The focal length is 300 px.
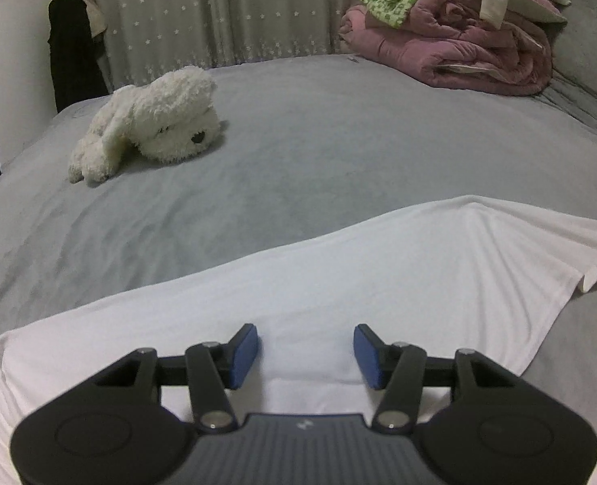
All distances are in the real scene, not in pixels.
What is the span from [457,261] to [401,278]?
0.048 metres

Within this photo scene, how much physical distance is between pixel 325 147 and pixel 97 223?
0.881 ft

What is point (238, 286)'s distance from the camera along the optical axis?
19.0 cm

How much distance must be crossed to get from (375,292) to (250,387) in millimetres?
92

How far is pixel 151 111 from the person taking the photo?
1.013ft

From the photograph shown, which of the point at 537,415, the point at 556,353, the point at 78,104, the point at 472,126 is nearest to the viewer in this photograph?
the point at 537,415

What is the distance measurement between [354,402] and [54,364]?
0.191 metres

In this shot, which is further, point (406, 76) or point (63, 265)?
point (406, 76)

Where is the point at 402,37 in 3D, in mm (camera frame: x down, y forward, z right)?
(-586, 675, 288)

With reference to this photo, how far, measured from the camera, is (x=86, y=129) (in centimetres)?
64.0

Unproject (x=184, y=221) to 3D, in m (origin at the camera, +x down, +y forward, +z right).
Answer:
(-0.019, 0.251, -0.099)

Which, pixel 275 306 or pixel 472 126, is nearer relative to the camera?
pixel 275 306

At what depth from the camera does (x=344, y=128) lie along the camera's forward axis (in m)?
0.392

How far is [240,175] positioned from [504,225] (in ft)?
0.846

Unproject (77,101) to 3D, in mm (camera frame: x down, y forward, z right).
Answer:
(-1027, 1543, -1559)

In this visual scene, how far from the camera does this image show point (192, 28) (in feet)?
5.194

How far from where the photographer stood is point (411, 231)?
22.0 centimetres

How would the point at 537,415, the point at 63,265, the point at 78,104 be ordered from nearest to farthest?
the point at 537,415 < the point at 63,265 < the point at 78,104

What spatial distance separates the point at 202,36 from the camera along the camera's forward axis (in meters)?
1.632

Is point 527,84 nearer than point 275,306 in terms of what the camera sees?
No

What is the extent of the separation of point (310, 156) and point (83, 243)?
0.256 m

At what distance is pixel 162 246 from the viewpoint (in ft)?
0.744

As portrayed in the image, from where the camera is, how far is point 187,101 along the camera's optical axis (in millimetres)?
323
